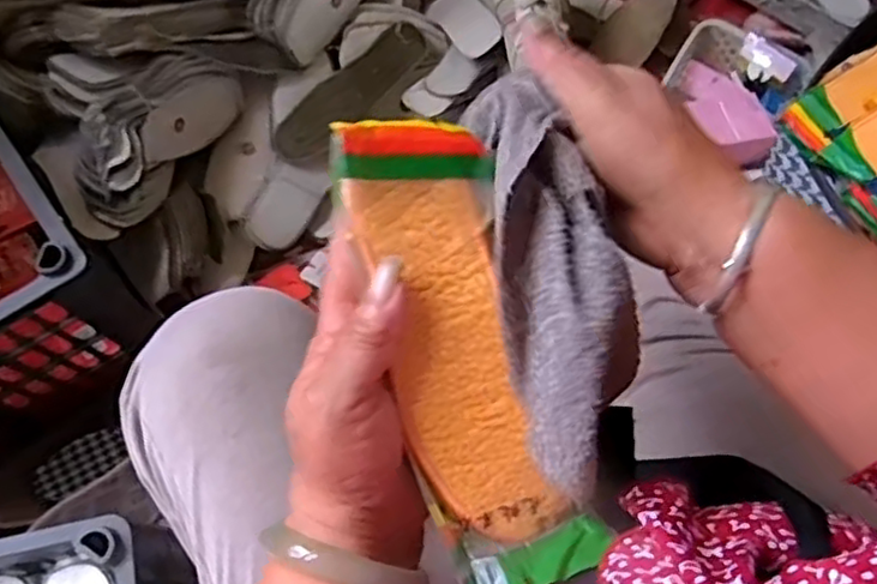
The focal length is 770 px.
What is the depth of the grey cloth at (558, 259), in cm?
31.9
